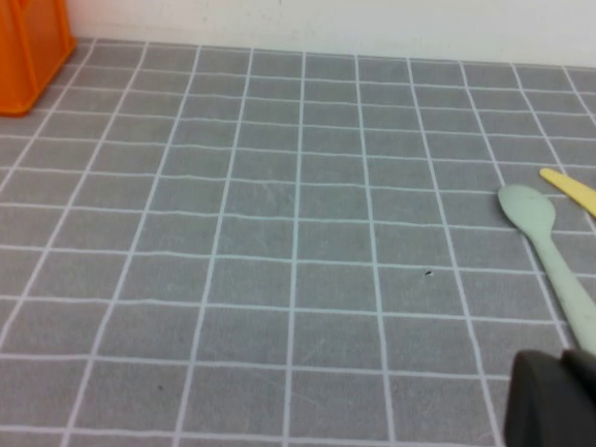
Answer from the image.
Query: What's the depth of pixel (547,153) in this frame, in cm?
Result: It's about 49.4 cm away.
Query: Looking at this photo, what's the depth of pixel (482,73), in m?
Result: 0.587 m from the camera.
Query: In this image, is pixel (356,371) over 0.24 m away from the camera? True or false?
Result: true
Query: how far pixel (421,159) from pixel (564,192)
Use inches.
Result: That's roughly 4.1 in.
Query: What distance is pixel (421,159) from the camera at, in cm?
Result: I'd estimate 47.5 cm.
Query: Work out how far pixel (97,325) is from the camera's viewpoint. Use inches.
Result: About 13.2 in.
